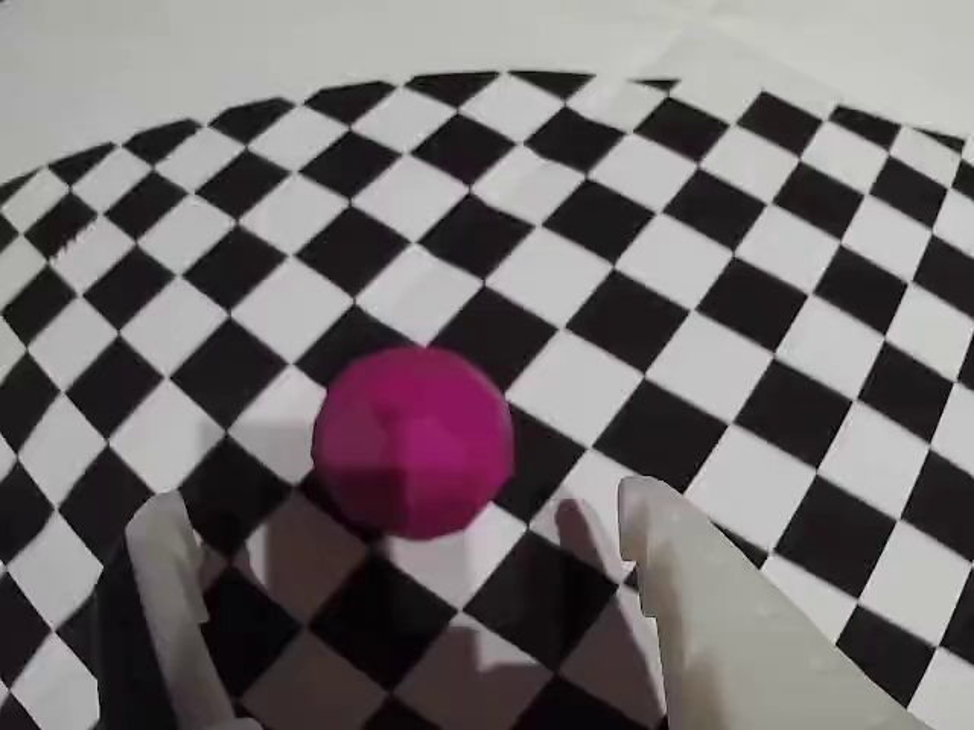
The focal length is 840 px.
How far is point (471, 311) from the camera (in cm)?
17.6
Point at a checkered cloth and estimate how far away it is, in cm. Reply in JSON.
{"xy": [705, 282], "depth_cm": 18.1}
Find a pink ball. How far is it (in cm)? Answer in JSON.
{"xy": [414, 434], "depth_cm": 12.6}
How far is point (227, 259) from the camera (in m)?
0.182
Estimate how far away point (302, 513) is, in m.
0.150
